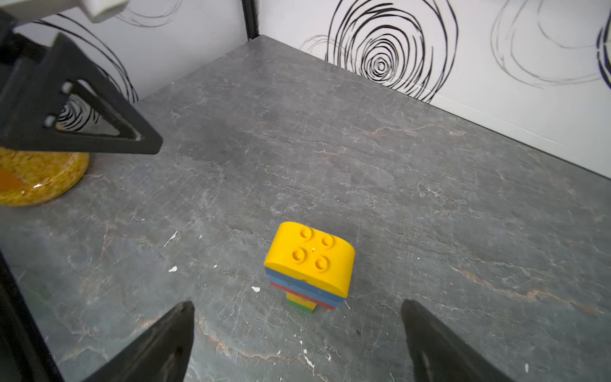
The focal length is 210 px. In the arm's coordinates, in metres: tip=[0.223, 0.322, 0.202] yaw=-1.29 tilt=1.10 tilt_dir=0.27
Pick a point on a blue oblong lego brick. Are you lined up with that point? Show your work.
Blue oblong lego brick: at (312, 295)
Spot straight below the gripper: (297, 341)
Gap right in the image ~ 0.011 m
Gap up in the image ~ 0.023 m
Image right, in the arm's axes = (cos(yaw), sin(yaw)) = (cos(-1.29), sin(-1.29)) = (0.277, -0.961)
Image up, in the arm's axes = (-sin(yaw), cos(yaw)) = (0.961, 0.277)
Move = gap right * image right + gap up * image up = 0.011 * (0.277, -0.961) + 0.023 * (0.961, 0.277) = (0.025, -0.004) m
New position = tip + move = (0.223, 0.322) + (0.025, -0.004) = (0.248, 0.318) m
Distance to move = sqrt(0.025**2 + (-0.004)**2) = 0.025 m
Lined up (within 0.02 m)? 0.025 >= 0.02, so no
